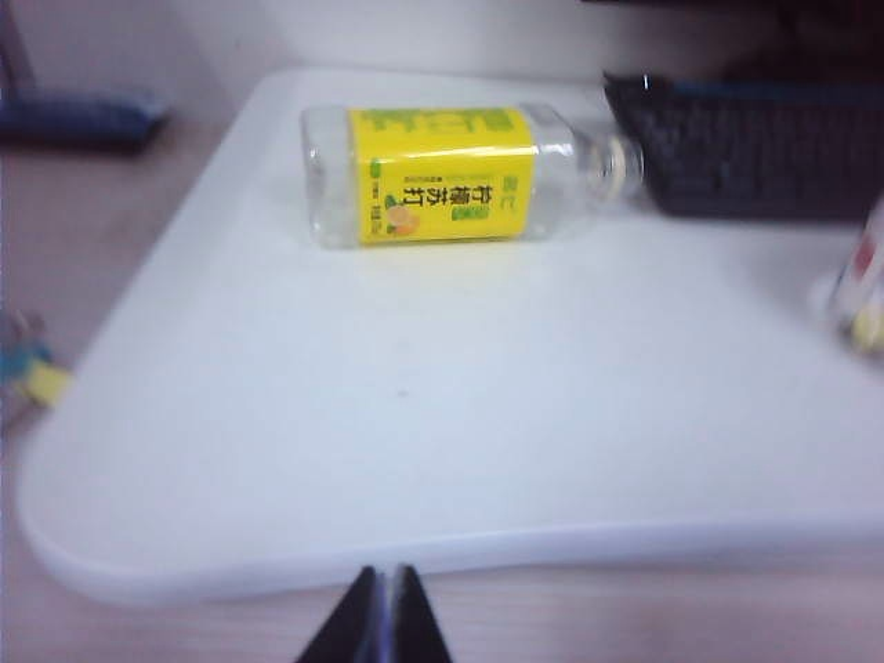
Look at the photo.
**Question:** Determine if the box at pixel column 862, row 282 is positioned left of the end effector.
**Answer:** no

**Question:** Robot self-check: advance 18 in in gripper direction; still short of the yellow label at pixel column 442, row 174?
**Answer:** no

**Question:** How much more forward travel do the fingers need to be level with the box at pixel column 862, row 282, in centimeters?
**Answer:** 19.2 cm

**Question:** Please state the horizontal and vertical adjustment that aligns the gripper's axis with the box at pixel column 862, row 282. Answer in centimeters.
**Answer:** right 18.8 cm; down 3.6 cm

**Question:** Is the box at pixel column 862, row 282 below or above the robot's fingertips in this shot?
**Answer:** above

